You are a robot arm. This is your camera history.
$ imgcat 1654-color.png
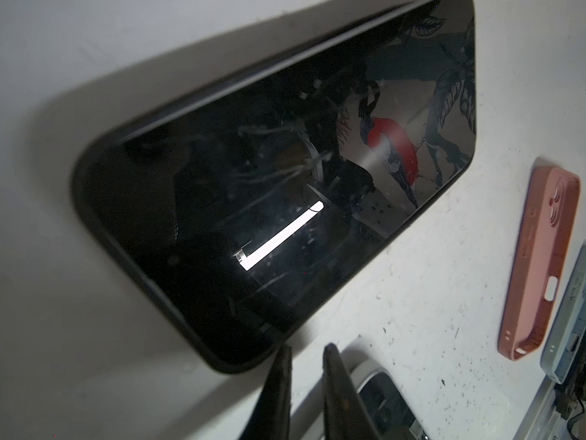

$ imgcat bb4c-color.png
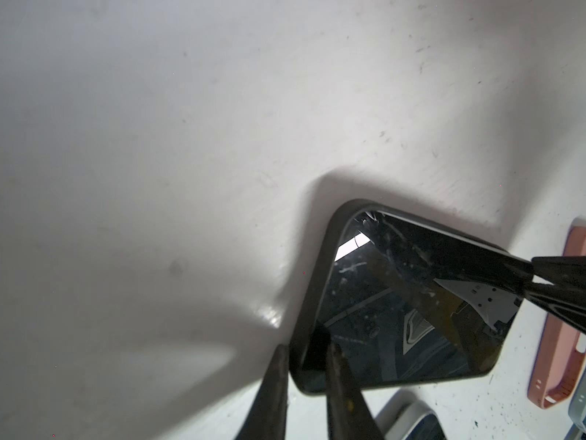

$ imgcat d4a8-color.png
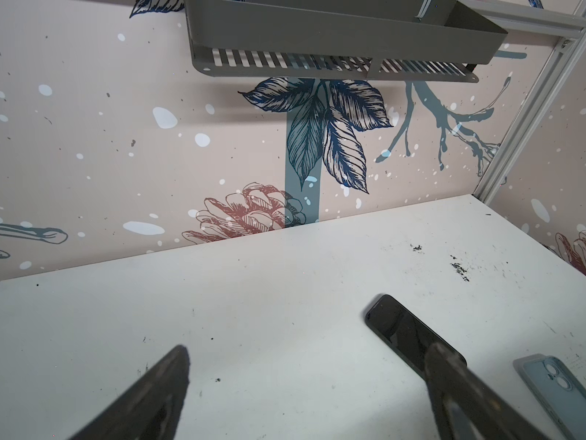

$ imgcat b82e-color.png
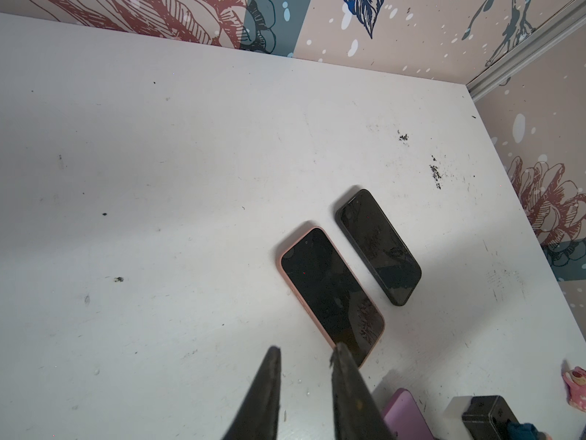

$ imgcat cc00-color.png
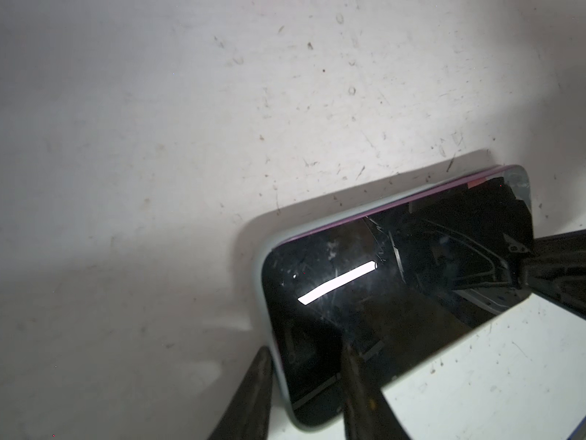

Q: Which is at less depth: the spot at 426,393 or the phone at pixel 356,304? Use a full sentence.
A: Between the spot at 426,393 and the phone at pixel 356,304, the one that comes first in depth is the phone at pixel 356,304.
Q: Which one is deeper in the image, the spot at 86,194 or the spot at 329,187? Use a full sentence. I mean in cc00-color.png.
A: Comparing how far the spot at 329,187 and the spot at 86,194 are from the camera, the farther is the spot at 329,187.
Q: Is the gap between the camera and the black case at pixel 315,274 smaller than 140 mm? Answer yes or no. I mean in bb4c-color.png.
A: yes
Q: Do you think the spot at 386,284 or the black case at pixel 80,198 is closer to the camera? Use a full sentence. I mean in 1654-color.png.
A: Of the two, the spot at 386,284 and the black case at pixel 80,198, the one nearest the camera is the black case at pixel 80,198.
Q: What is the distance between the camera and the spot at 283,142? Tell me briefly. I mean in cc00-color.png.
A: The spot at 283,142 is at a depth of 94 mm.
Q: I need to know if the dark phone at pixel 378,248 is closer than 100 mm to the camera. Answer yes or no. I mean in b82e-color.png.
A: no
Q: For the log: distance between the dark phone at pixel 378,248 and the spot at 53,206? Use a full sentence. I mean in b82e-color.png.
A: The segment joining the dark phone at pixel 378,248 and the spot at 53,206 has a length of 344 mm.
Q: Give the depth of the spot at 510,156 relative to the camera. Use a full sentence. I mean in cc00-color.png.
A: By my estimate, the spot at 510,156 is 139 mm from the camera.
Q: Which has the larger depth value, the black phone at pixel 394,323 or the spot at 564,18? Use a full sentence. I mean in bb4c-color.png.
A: Between the black phone at pixel 394,323 and the spot at 564,18, the more distant from the lens is the spot at 564,18.
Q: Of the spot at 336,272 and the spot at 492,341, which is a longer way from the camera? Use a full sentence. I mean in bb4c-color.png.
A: Comparing the spot at 492,341 and the spot at 336,272, the more distant object is the spot at 492,341.
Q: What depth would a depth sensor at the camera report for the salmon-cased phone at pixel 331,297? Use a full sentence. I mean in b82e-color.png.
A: The distance between the lens and the salmon-cased phone at pixel 331,297 is 285 mm.
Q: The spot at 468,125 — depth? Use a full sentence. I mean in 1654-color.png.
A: Looking through the camera, the spot at 468,125 is about 127 mm away.
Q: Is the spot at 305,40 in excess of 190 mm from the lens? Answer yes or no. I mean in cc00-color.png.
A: no
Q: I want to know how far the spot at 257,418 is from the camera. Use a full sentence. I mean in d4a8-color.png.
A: The spot at 257,418 appears at a camera distance of 315 mm.
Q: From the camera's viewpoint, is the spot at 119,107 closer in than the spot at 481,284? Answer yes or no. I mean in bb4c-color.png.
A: yes
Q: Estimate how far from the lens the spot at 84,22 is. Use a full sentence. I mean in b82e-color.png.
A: Relative to the camera, the spot at 84,22 sits at a depth of 280 mm.
